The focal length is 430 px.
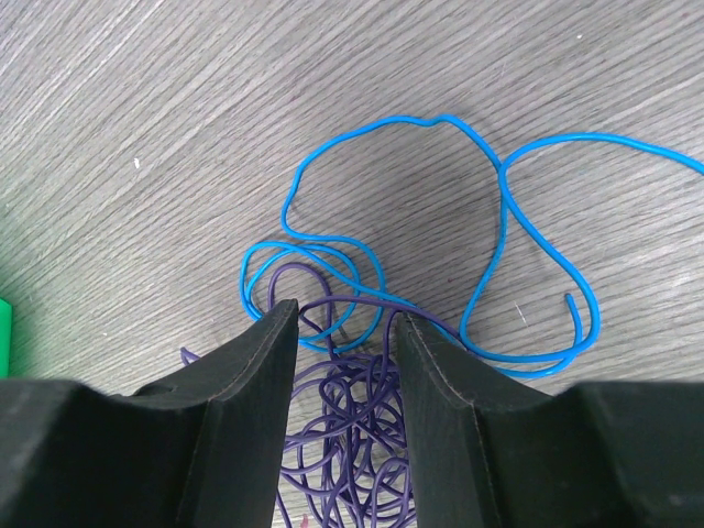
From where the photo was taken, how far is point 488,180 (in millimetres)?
132

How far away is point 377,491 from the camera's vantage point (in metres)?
0.169

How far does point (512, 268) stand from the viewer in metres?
0.136

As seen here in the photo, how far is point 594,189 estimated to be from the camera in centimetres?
12.2

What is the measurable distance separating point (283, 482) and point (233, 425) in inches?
5.82

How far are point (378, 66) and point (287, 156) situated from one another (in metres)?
0.044

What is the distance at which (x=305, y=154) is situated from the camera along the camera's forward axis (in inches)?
5.95

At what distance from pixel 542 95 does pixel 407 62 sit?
0.135ft

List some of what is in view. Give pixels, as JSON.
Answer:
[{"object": "blue cable", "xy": [505, 213]}]

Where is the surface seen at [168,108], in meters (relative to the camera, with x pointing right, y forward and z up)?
(-0.072, 0.166, 0.060)

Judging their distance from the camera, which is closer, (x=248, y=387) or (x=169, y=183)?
(x=248, y=387)

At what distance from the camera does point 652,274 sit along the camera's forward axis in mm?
123

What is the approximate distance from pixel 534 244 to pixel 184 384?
10.6cm

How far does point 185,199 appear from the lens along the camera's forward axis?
0.175 meters

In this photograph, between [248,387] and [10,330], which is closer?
[248,387]

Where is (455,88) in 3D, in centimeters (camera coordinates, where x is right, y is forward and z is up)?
(3.1, 12.9, 5.3)

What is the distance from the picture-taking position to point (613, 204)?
122 mm
